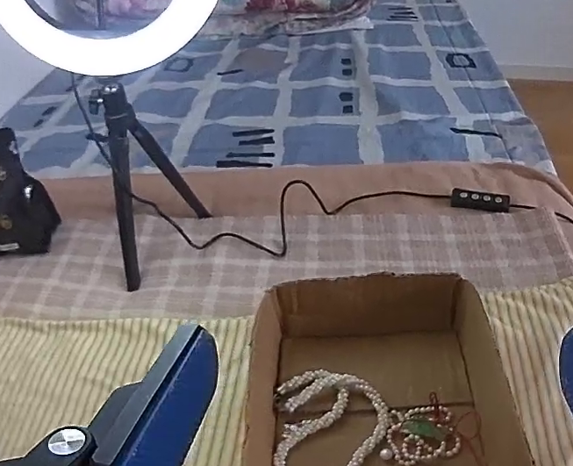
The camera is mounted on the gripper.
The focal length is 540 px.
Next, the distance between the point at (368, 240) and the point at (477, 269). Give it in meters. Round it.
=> 0.12 meters
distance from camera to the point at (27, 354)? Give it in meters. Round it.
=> 0.47 meters
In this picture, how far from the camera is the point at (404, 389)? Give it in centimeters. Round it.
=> 40 centimeters
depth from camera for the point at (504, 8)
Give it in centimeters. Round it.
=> 148 centimeters
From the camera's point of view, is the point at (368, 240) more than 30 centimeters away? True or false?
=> True
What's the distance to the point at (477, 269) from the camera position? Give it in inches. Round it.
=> 20 inches
